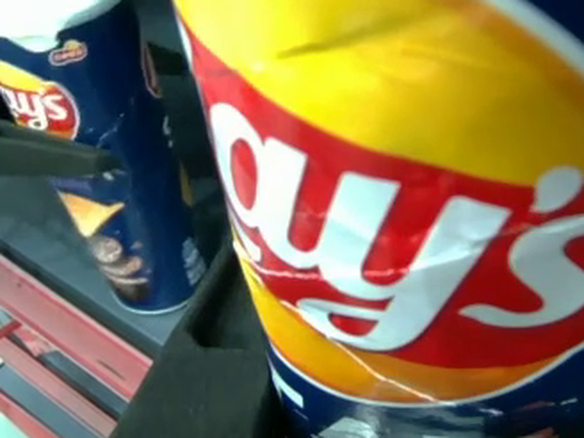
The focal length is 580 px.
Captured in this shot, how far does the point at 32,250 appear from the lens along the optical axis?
1.502ft

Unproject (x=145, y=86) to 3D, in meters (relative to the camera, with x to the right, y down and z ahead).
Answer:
(-0.068, -0.063, 0.284)

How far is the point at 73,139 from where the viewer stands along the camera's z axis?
0.917 feet

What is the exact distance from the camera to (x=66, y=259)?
1.463 feet

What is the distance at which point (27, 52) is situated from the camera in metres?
0.247

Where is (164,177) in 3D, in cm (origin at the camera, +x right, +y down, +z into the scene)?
(-6.6, -2.3, 32.1)

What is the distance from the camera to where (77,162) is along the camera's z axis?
28.2cm

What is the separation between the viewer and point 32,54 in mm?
247

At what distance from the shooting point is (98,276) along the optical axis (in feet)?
1.406

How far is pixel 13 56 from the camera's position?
0.815 feet

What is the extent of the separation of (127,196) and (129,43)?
0.265 ft

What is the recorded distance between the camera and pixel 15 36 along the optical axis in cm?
24.2

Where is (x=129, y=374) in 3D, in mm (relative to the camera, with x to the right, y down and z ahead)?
(-101, 98, 394)
